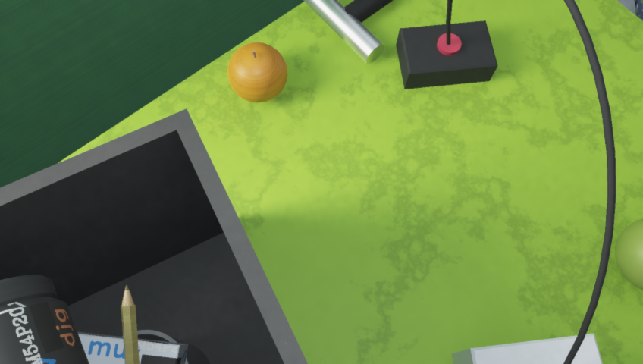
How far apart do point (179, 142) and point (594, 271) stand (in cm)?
41.0

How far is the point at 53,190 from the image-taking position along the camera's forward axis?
327 mm

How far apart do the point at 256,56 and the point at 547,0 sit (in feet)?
1.160

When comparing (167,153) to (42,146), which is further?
(42,146)

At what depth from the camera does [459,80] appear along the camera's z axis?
0.591 m

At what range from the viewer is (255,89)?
0.547 m

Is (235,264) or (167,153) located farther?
(235,264)

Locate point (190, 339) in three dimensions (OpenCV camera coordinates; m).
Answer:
(-0.119, 0.143, 0.498)

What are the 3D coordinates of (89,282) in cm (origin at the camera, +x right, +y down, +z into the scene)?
(-20.4, 8.8, 48.2)

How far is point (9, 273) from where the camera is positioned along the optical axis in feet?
1.293

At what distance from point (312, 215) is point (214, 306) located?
127 mm

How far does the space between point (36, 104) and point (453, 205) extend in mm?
591

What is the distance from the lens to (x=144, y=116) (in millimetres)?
583

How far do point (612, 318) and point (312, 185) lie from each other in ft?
1.016

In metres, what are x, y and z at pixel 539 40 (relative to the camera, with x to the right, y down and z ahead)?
(0.247, -0.160, 0.622)

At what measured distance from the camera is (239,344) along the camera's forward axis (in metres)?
0.497

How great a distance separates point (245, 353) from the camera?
1.621 feet

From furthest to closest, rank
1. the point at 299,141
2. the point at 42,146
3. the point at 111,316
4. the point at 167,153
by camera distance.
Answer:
1. the point at 42,146
2. the point at 299,141
3. the point at 111,316
4. the point at 167,153

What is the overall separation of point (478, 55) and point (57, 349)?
468 mm

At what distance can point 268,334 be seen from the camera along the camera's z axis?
500 mm

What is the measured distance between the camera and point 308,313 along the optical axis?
51.0cm

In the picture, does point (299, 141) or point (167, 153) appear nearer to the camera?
point (167, 153)

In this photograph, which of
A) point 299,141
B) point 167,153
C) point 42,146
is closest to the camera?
point 167,153
